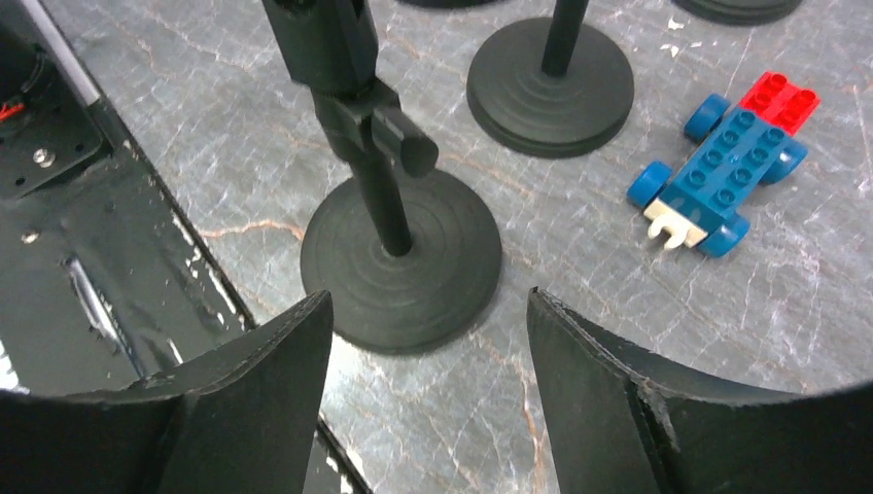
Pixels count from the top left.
How far should you strafe to line up with the short stand at (550, 81)? A rough figure will do. Answer: 75 millimeters right
Tool tip moves 100 millimeters along its heading. Still short of the short stand at (550, 81) afterwards? Answer: yes
